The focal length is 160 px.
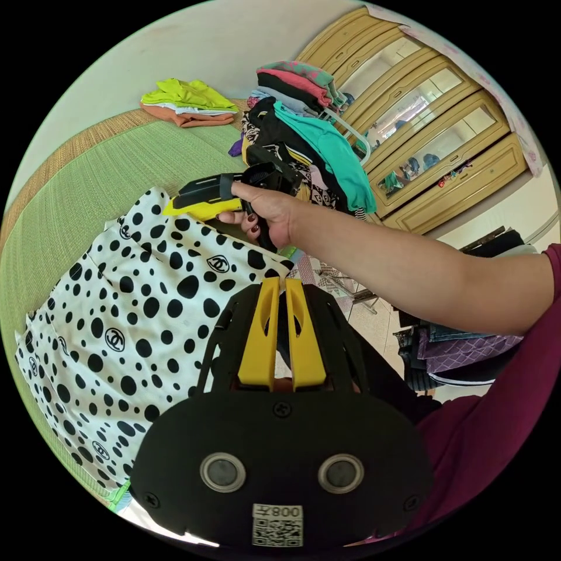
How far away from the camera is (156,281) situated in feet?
0.848

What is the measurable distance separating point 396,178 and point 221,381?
5.807 feet

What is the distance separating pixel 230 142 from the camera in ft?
1.711

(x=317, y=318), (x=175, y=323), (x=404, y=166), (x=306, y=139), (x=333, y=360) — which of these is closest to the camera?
(x=333, y=360)

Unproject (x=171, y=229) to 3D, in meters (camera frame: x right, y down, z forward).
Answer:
(-0.240, -0.121, 0.293)

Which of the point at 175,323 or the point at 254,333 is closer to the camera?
the point at 254,333

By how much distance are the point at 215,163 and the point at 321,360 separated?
63.9 cm

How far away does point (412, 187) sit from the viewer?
3.334 feet

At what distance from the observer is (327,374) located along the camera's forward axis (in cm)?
6.4

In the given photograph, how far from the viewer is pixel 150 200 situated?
0.907ft

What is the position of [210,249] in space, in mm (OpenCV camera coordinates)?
(-151, -74, 314)

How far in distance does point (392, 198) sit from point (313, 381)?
5.742 feet

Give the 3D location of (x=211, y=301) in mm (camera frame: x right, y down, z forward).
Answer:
(-136, 30, 291)

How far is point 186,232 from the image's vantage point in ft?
1.008

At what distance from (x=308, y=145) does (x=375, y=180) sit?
119.2 cm

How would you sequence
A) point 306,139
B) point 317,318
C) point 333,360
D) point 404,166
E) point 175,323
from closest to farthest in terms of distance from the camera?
point 333,360 < point 317,318 < point 175,323 < point 306,139 < point 404,166

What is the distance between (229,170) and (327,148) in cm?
35.0

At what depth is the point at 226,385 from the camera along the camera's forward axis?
5.8cm

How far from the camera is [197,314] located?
278 millimetres

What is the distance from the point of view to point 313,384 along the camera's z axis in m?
0.061

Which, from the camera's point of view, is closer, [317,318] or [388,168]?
[317,318]

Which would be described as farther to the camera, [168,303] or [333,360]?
[168,303]

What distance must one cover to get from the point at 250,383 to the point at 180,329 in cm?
26.2
